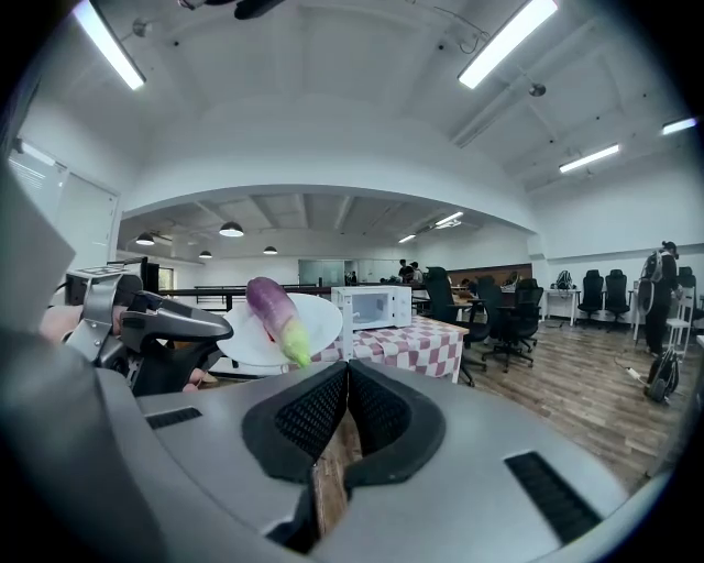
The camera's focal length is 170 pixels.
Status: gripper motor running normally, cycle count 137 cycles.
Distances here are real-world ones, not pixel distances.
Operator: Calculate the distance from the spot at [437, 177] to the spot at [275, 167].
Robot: ~7.3 feet
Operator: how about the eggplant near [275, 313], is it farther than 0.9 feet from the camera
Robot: No
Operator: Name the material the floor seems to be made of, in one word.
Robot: Wood
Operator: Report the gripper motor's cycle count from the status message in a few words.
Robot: 137 cycles
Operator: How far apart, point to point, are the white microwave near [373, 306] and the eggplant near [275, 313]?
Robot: ~3.5 feet
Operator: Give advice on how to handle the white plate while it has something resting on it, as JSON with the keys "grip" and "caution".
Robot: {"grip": "hold it firmly by the rim", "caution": "keep it level so the item on it does not roll off"}
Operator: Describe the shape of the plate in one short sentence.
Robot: The plate is round.
